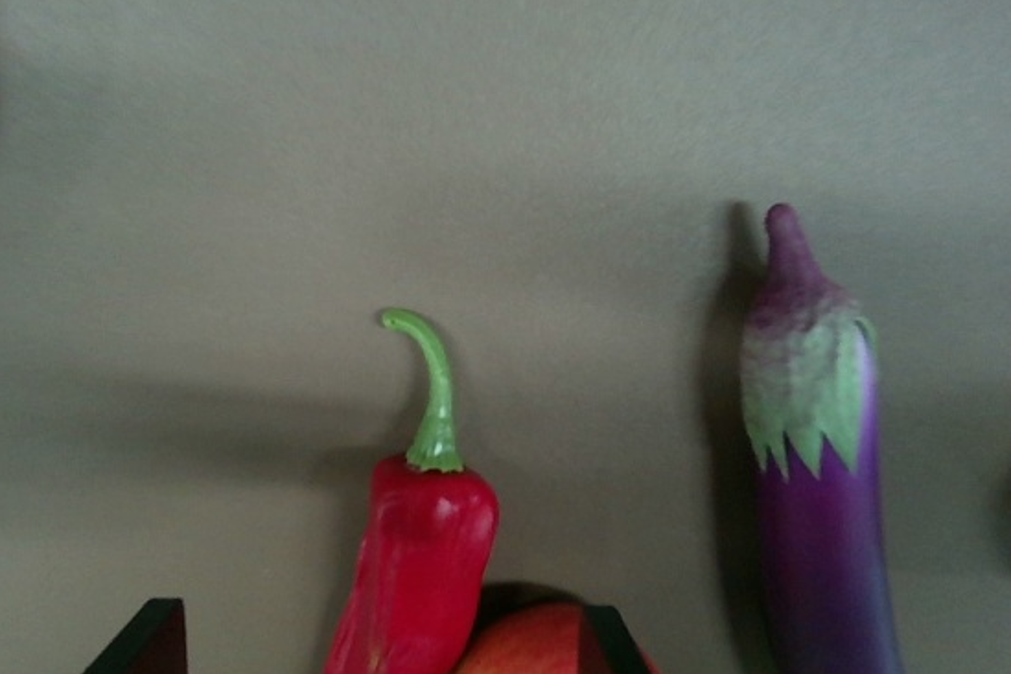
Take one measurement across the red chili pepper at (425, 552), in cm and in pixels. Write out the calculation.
True span ≈ 3.9 cm
Edges: (364, 542), (486, 563)
Span in the image = sqrt((486 - 364)^2 + (563 - 542)^2) = 124 px
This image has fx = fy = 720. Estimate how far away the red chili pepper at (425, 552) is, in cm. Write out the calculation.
Distance = focal length * true span / span in the image = 720 * 3.9 / 124 = 22.6 cm
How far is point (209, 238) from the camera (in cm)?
20.9
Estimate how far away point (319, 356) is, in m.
0.225
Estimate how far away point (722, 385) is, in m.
0.235
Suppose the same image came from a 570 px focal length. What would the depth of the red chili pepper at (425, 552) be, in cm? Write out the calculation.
Distance = focal length * true span / span in the image = 570 * 3.9 / 124 = 17.9 cm
